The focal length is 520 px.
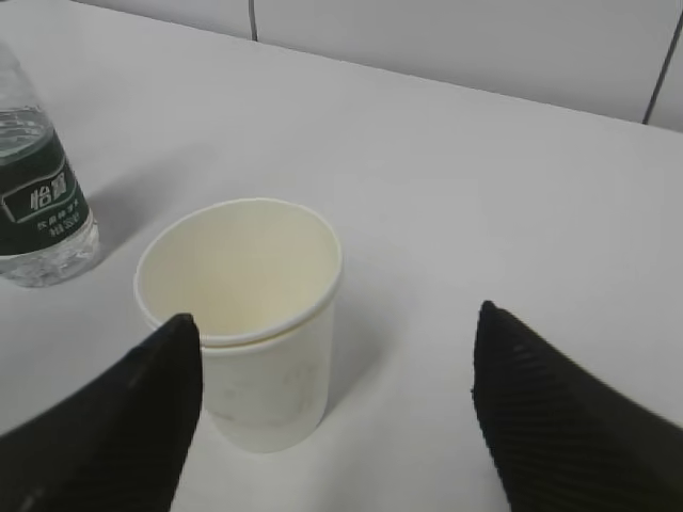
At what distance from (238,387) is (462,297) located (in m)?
0.143

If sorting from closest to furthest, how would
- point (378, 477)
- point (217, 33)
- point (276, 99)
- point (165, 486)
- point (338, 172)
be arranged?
point (165, 486) → point (378, 477) → point (338, 172) → point (276, 99) → point (217, 33)

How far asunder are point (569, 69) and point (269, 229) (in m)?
0.351

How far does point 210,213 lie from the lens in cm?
21.1

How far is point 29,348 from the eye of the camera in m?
0.267

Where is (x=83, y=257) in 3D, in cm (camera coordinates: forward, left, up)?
(30.3, 15.0, -1.2)

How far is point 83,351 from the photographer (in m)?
0.266

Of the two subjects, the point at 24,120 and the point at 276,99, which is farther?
the point at 276,99

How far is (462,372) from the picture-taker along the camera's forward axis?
9.74 inches

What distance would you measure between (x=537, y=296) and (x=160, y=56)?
1.569ft

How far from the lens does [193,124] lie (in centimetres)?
45.2

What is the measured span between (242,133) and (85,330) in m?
0.215

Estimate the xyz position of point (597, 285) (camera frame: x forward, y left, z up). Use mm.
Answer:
(291, -140, -27)

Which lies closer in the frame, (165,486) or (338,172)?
(165,486)

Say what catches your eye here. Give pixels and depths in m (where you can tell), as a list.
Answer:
- bottle (37, 202): 0.269 m
- cup (243, 309)

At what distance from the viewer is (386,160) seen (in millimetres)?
398

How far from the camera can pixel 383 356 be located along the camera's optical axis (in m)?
0.256

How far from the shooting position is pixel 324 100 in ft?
1.574
